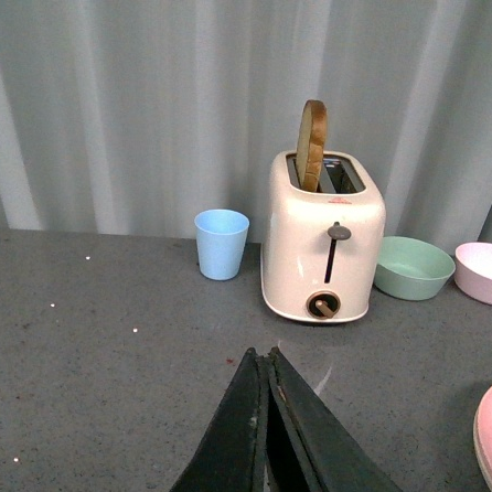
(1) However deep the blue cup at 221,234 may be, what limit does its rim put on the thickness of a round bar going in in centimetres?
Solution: 7.2 cm
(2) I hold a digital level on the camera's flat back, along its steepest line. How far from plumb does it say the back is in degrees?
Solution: 28°
